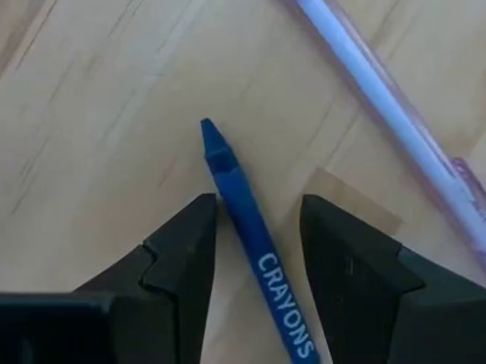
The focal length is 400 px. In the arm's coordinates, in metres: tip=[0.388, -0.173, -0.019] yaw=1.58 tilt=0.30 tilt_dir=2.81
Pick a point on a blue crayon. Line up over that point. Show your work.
Blue crayon: at (249, 233)
Spot straight below the gripper: (264, 215)
Gap right in the picture ≈ -0.006 m
Gap up in the picture ≈ -0.002 m
Picture right, in the arm's axes = (cos(yaw), sin(yaw)) = (cos(1.58), sin(1.58)) = (-0.009, 1.000)
Picture up, in the arm's axes = (-sin(yaw), cos(yaw)) = (-1.000, -0.009)
Move = gap right × picture right + gap up × picture up = -0.006 × (-0.009, 1.000) + (-0.002) × (-1.000, -0.009) = (0.002, -0.006) m
New position = tip + move = (0.388, -0.173) + (0.002, -0.006) = (0.390, -0.179) m
Length of the move = √(0.002² + (-0.006)²) = 0.006 m
Lined up to begin with (within 0.02 m)? 0.006 < 0.02, so yes
